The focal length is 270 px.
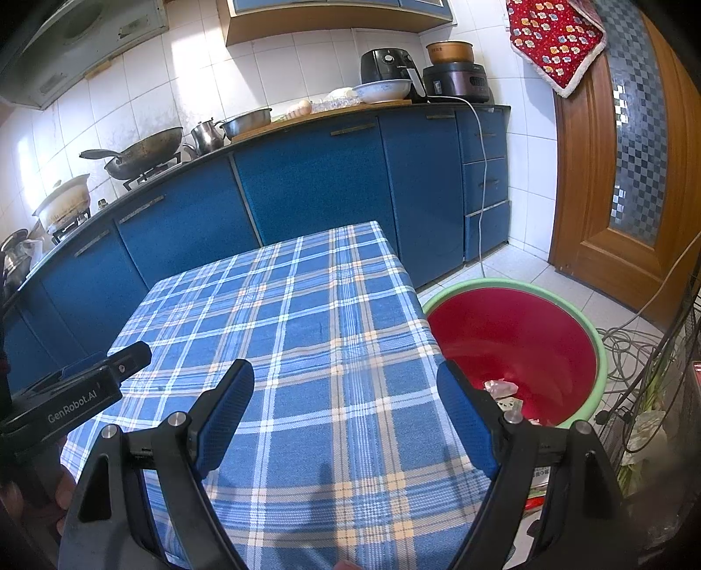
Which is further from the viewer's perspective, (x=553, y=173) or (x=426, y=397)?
(x=553, y=173)

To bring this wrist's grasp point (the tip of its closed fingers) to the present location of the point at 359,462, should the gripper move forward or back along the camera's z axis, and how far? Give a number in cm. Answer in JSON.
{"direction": "forward", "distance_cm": 3.9}

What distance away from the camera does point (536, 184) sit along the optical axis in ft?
3.288

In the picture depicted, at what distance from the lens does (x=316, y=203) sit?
77.2cm

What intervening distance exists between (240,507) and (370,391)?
0.493ft

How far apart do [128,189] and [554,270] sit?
1895mm

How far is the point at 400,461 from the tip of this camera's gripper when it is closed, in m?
0.099

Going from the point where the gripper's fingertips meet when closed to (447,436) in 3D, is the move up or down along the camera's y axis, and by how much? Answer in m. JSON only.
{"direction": "down", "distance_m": 0.071}

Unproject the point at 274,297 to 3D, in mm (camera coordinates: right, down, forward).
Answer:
(-104, 10, 377)

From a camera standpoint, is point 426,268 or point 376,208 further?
point 426,268

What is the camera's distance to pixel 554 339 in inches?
11.35

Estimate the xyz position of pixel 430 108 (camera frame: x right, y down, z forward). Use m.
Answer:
(0.298, -0.656, 0.775)

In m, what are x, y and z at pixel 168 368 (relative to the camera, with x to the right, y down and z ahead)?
(-0.243, 0.106, 0.295)

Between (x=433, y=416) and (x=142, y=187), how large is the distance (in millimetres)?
780

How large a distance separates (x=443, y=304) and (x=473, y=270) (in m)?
1.011

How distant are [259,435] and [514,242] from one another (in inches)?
61.07

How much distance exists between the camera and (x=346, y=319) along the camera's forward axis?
0.305 m

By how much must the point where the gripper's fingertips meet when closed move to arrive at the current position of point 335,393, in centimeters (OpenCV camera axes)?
(-1.2, 5.4, 9.6)

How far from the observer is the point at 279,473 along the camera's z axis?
169 millimetres

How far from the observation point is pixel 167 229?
60.1 centimetres

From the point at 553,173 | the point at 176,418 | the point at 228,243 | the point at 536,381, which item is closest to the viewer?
the point at 176,418

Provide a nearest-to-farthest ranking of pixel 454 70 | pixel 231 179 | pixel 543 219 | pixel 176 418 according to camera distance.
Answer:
pixel 176 418 → pixel 231 179 → pixel 454 70 → pixel 543 219

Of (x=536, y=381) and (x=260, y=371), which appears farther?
(x=536, y=381)

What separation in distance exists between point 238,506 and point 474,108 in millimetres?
1310

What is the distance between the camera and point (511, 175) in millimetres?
1112

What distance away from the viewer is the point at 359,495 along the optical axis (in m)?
0.146

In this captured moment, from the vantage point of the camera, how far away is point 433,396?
200 millimetres
